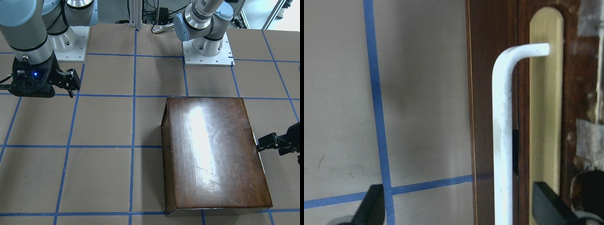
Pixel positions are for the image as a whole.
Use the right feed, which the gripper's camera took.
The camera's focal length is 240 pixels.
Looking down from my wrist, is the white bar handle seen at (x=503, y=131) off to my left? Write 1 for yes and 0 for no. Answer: 0
